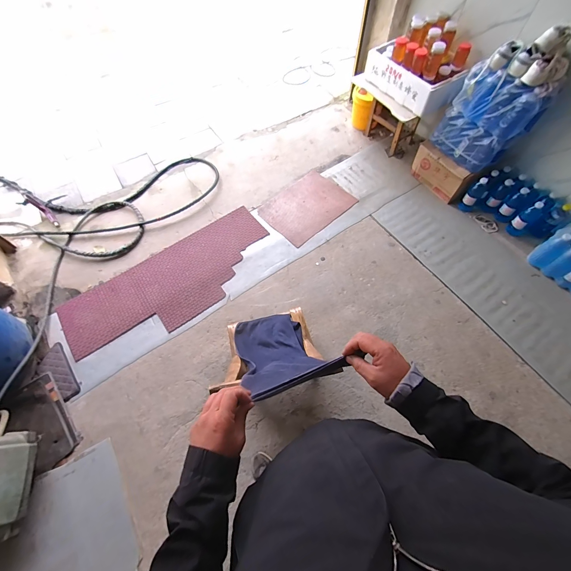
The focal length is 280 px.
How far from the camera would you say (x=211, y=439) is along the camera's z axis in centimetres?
42.9

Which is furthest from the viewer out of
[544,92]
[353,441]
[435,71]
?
[435,71]

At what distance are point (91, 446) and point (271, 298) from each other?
116.8 cm

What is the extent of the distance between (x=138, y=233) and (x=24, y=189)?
3.184ft

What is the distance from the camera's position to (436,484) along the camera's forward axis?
260mm

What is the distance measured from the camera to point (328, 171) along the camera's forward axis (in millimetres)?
2275

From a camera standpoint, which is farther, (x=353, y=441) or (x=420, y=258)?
(x=420, y=258)

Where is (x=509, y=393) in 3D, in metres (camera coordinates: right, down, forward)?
(1.110, 0.532, 1.394)

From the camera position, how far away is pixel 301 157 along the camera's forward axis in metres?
2.33

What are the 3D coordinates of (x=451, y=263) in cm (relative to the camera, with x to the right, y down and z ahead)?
(108.8, -14.6, 184.1)

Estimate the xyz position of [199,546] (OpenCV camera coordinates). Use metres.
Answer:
(-0.110, 0.334, 0.361)

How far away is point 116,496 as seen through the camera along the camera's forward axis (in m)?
1.31

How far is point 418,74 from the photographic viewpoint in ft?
5.90

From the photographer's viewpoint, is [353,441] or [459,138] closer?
[353,441]

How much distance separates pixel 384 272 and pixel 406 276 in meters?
0.14

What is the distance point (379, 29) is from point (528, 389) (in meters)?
2.54

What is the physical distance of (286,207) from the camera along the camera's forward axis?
2.08 m

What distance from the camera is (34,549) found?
45.64 inches

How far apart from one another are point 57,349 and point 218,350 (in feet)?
2.92

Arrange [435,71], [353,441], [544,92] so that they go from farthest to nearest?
1. [435,71]
2. [544,92]
3. [353,441]

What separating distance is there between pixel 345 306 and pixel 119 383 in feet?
4.37

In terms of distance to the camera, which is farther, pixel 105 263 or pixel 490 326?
pixel 105 263

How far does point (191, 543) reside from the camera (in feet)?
1.20
